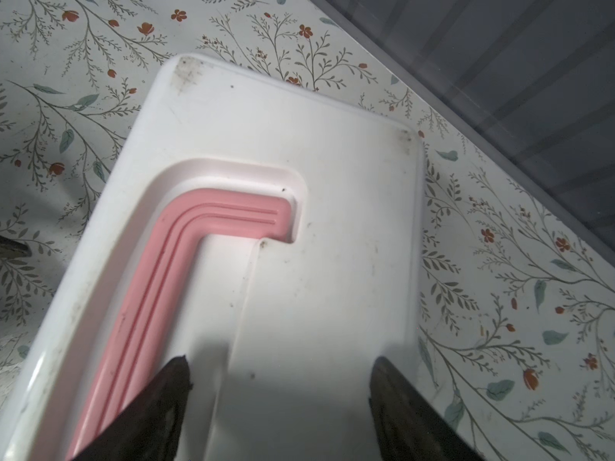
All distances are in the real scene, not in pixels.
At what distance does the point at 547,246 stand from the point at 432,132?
0.17 metres

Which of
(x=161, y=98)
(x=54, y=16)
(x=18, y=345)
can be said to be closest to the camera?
(x=161, y=98)

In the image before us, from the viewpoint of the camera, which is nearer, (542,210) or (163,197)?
(163,197)

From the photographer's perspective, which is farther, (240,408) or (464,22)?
(464,22)

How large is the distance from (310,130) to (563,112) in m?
0.33

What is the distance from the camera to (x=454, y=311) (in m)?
0.26

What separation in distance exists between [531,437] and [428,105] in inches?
12.62

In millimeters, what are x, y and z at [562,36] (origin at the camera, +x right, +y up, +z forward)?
(231, 167, 262)

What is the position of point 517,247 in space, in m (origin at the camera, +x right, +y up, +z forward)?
(0.219, -0.016, 0.302)

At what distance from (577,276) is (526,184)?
0.10 m

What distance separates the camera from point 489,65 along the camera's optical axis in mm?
308

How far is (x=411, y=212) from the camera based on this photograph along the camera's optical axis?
12.2 centimetres

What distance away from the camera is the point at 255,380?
0.09 m

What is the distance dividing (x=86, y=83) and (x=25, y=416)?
275 millimetres

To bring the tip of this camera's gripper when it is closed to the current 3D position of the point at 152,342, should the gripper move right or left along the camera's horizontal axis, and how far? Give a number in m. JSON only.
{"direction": "left", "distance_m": 0.043}

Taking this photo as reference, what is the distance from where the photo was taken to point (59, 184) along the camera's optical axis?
0.648 feet

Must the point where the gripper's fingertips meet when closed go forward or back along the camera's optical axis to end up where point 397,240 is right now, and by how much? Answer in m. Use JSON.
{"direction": "forward", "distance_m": 0.022}

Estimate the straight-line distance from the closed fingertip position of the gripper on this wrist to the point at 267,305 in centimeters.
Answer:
2.3

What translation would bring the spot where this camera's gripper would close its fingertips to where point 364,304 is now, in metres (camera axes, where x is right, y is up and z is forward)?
(0.033, 0.021, 0.010)

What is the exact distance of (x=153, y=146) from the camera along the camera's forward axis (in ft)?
0.33

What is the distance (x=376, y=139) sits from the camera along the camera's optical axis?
128 millimetres

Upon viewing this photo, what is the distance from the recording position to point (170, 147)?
101 millimetres

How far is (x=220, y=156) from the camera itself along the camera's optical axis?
10.6 centimetres

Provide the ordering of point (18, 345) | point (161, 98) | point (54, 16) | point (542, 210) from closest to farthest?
point (161, 98), point (18, 345), point (54, 16), point (542, 210)

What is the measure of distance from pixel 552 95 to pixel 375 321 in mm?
337

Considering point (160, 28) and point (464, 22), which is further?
point (464, 22)

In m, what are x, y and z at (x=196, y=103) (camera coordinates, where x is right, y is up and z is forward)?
(-0.050, 0.053, 0.110)
